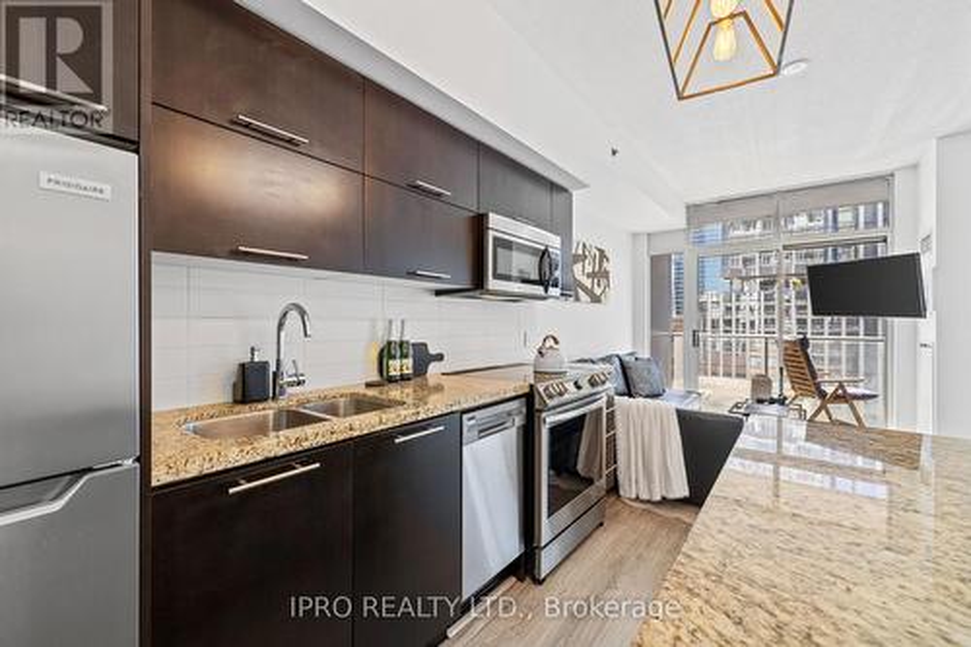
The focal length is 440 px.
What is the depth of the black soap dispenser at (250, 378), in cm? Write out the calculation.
Edge pixels: (252, 346), (252, 403)
True size: about 22.1 cm
Apparent size = 403 - 346 = 57 px
Distance from the camera = focal length * true size / apparent size = 440 * 22.1 / 57 = 170.6 cm
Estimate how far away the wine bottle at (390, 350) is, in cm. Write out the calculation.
Edge pixels: (390, 319), (390, 383)
True size: about 33.3 cm
Apparent size = 383 - 319 = 64 px
Distance from the camera = focal length * true size / apparent size = 440 * 33.3 / 64 = 228.9 cm
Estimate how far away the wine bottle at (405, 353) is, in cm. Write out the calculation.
Edge pixels: (406, 319), (406, 380)
True size: about 32.7 cm
Apparent size = 380 - 319 = 61 px
Distance from the camera = focal length * true size / apparent size = 440 * 32.7 / 61 = 235.9 cm
